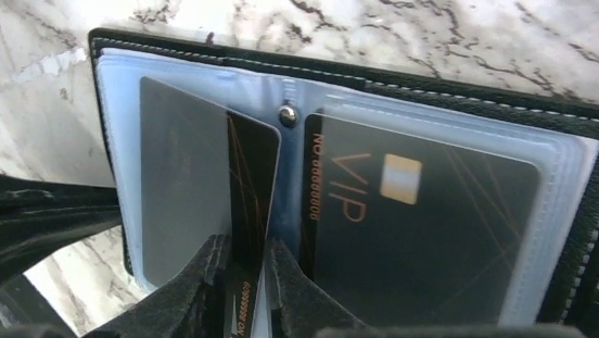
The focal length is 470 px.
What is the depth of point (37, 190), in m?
0.157
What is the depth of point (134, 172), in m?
0.165
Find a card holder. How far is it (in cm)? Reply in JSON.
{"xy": [593, 141], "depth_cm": 9.1}
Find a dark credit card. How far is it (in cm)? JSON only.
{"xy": [417, 203], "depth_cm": 11.3}
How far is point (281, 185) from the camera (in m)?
0.134
